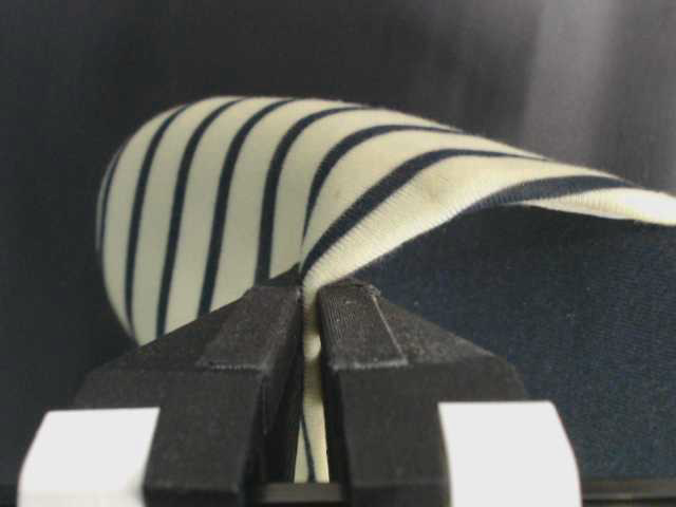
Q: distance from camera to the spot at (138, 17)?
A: 27.9 centimetres
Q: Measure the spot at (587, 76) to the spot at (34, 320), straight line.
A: 25.2 centimetres
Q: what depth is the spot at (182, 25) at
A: 27.8 centimetres
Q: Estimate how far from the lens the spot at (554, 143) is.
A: 27.6 centimetres
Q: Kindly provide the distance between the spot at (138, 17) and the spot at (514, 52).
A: 15.6 centimetres
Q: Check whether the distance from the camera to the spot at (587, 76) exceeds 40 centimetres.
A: no
